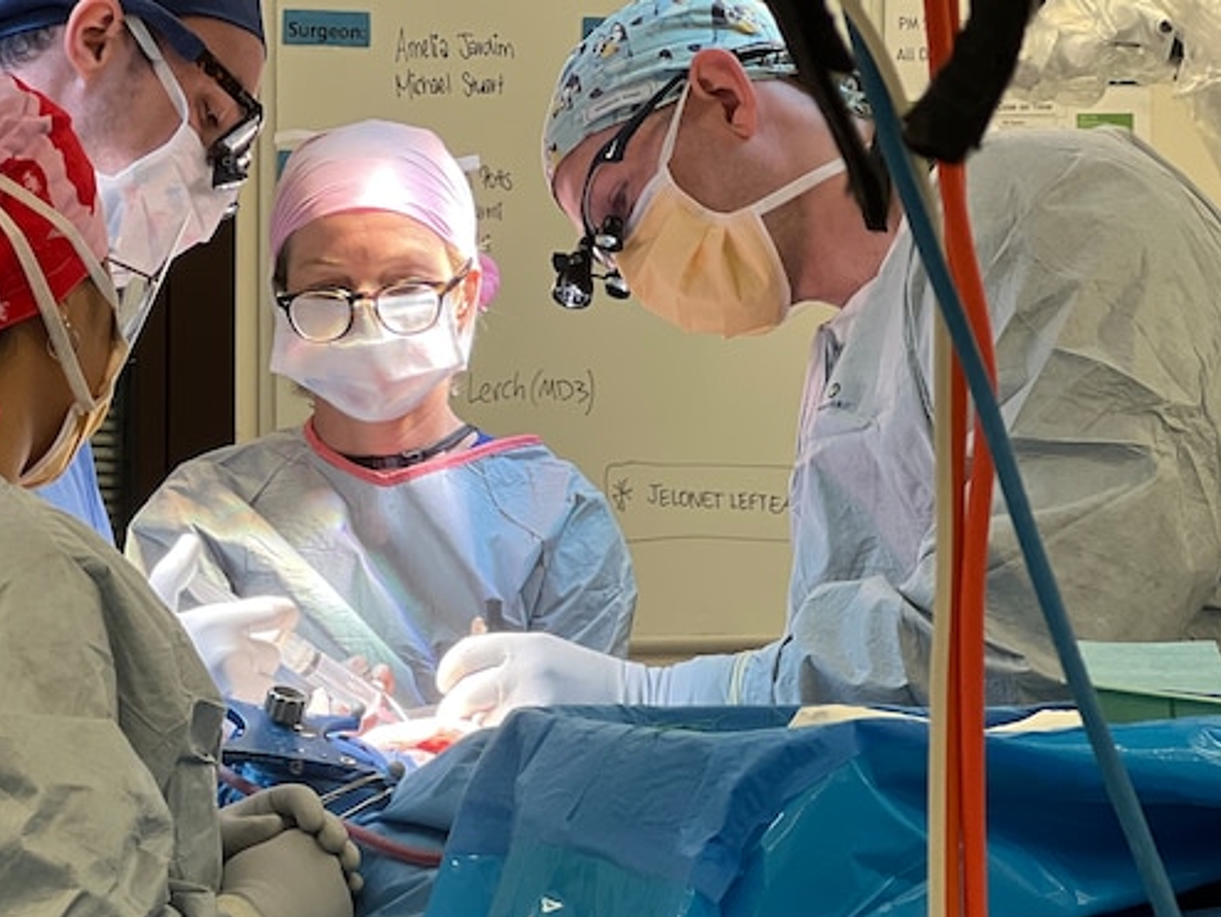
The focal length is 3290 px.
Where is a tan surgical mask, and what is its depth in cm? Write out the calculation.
Location: (708, 253)
Edge pixels: (636, 208), (789, 302)
Span in the image = sqrt((789 - 636)**2 + (302 - 208)**2) = 180 px
Real span ~ 12.7 cm
Depth = focal length * real span / span in the image = 3290 * 12.7 / 180 = 232.1 cm
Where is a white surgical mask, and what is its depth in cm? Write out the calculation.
Location: (161, 194)
Edge pixels: (134, 334), (147, 28)
Span in the image = sqrt((147 - 134)**2 + (334 - 28)**2) = 306 px
Real span ~ 21.2 cm
Depth = focal length * real span / span in the image = 3290 * 21.2 / 306 = 227.9 cm
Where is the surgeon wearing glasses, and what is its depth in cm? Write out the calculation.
Location: (389, 443)
Edge pixels: (334, 132), (428, 700)
Span in the image = sqrt((428 - 334)**2 + (700 - 132)**2) = 576 px
Real span ~ 47.7 cm
Depth = focal length * real span / span in the image = 3290 * 47.7 / 576 = 272.5 cm
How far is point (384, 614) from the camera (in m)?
2.688
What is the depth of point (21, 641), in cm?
169.1
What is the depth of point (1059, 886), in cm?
148.0
